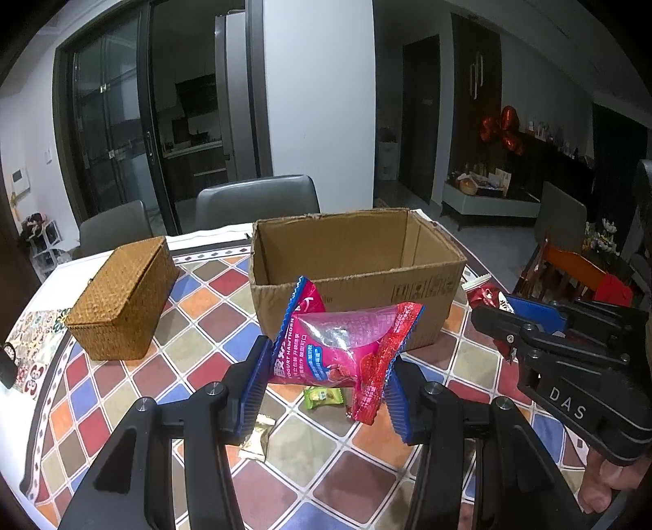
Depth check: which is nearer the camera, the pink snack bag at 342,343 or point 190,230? the pink snack bag at 342,343
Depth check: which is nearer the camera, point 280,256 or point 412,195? point 280,256
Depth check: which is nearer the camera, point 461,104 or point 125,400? point 125,400
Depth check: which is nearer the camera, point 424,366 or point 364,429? point 364,429
